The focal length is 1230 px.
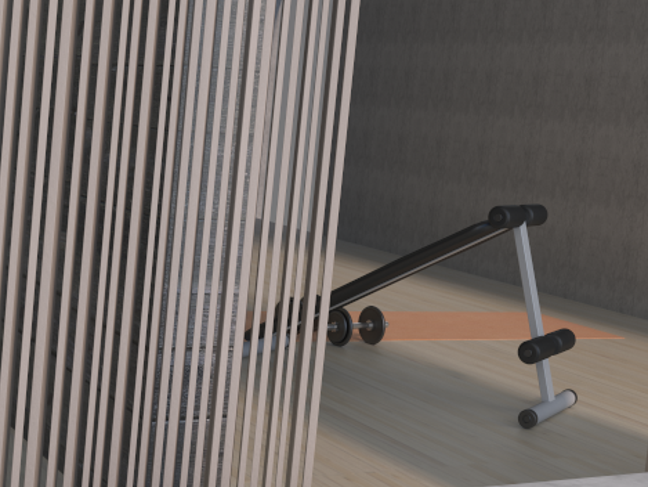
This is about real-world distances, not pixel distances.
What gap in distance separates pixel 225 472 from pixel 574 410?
2587 millimetres

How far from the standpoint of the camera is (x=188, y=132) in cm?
214

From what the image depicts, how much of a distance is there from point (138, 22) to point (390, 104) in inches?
299

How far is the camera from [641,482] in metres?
2.73

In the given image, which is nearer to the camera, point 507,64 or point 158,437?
point 158,437

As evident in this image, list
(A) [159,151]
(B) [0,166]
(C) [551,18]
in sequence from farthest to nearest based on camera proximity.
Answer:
(C) [551,18] > (A) [159,151] > (B) [0,166]

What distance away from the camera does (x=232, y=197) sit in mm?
2238

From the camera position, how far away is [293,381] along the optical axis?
182 inches

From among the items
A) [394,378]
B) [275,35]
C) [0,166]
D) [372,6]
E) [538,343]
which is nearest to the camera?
[0,166]

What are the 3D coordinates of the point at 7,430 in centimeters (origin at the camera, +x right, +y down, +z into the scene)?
(-54, 32, 208)

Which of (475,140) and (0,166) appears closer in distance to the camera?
(0,166)

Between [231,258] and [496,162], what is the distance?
21.0 feet

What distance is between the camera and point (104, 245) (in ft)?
6.85

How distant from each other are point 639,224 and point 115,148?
5.69m

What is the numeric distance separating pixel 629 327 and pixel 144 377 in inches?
181

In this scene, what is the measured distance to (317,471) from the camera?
348cm

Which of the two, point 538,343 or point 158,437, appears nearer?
point 158,437

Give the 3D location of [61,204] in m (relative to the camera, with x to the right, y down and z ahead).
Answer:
(-0.45, -0.07, 2.08)

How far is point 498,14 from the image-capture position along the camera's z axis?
8480 mm

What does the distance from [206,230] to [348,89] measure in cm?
39

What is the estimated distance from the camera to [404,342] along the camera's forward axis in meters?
5.67

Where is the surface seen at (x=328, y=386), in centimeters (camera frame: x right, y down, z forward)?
(2, 53, 458)

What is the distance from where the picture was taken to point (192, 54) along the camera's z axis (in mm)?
2127
